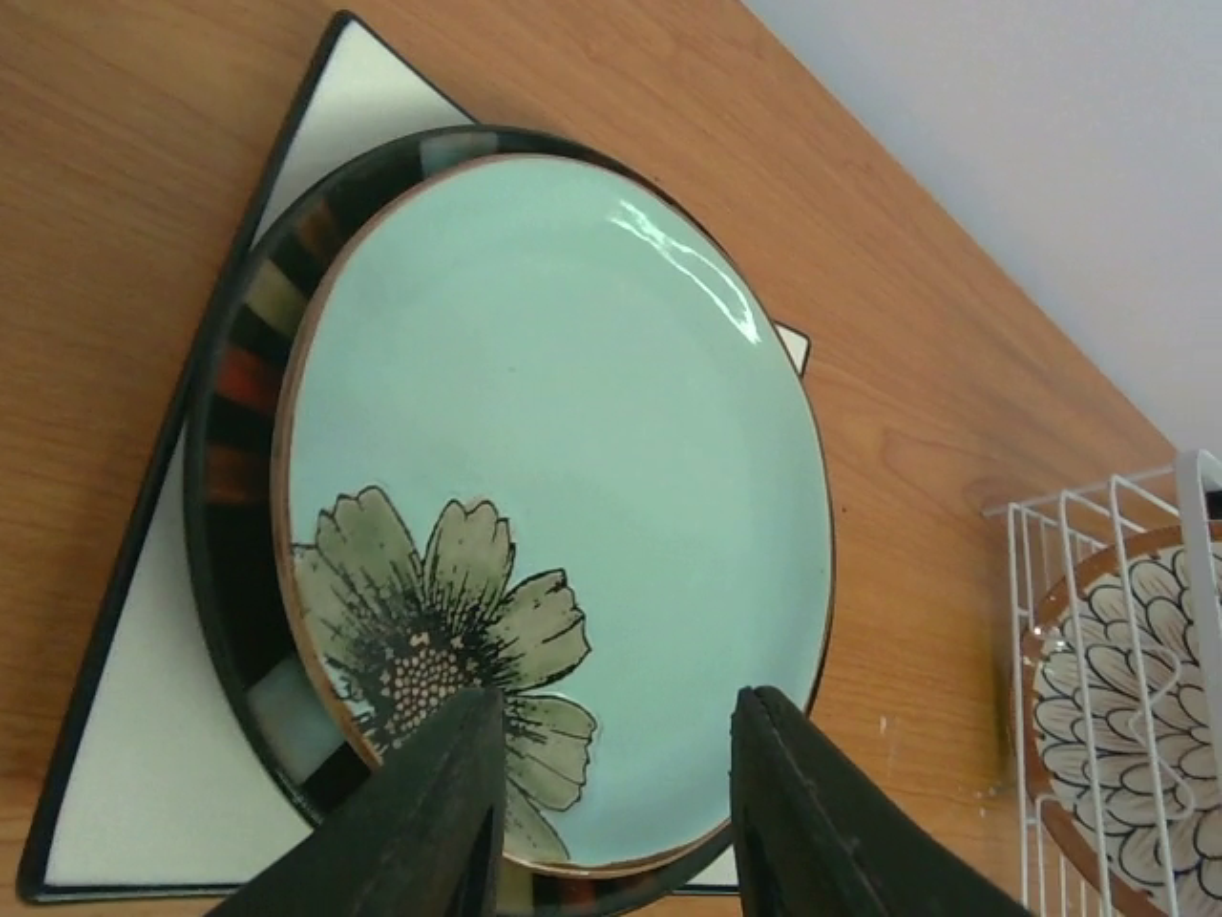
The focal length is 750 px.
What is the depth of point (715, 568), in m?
0.257
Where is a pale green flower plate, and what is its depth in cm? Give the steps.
Location: (548, 482)
Edge pixels: (552, 159), (552, 870)
Size in pixels = 870 - 159 = 711 px
True size ≈ 18.9 cm
Depth = focal length · true size / size in pixels = 750 · 18.9 / 711 = 19.9 cm
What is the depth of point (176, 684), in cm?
15.4
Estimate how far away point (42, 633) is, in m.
0.158
